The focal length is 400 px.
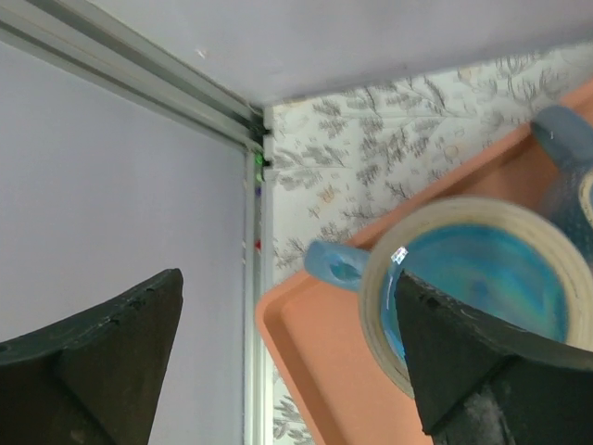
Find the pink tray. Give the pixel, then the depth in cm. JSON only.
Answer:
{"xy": [313, 370], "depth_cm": 28.9}

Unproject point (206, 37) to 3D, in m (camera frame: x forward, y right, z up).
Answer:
(0.255, -0.058, 0.118)

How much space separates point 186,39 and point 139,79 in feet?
0.135

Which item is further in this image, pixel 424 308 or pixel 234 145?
pixel 234 145

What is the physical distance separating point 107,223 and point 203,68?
5.20 inches

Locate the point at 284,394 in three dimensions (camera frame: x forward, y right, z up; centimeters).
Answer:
(31.4, -0.9, -13.7)

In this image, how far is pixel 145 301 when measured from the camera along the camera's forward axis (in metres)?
0.110

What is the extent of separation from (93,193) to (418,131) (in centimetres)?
22.5

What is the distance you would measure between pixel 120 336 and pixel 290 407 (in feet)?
0.820

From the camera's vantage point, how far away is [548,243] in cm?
13.8

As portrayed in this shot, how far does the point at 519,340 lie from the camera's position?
8.1 cm

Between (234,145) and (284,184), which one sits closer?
(284,184)

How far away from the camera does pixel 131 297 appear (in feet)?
0.357

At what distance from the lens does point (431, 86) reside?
28.9cm

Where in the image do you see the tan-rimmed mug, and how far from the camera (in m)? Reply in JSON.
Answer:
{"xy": [490, 277], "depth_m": 0.144}

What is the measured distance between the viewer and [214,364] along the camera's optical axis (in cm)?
35.2

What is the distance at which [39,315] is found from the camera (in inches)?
8.39

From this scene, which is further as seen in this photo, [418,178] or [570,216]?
[418,178]

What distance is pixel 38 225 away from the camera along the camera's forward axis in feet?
0.705
